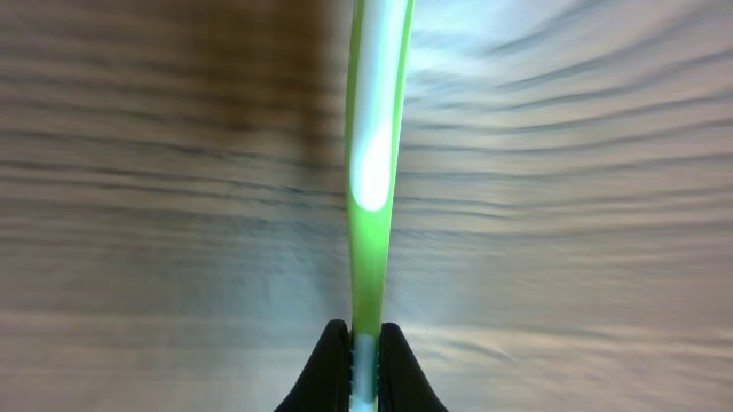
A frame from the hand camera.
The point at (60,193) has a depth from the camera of 4.2in.
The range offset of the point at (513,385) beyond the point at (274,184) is 1.9in.
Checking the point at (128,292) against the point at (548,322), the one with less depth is the point at (128,292).
